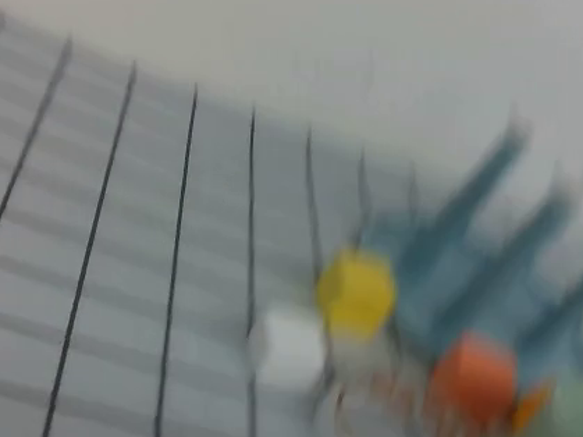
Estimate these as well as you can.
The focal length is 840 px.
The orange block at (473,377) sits 483 millimetres from the camera.
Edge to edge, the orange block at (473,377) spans 47 millimetres.
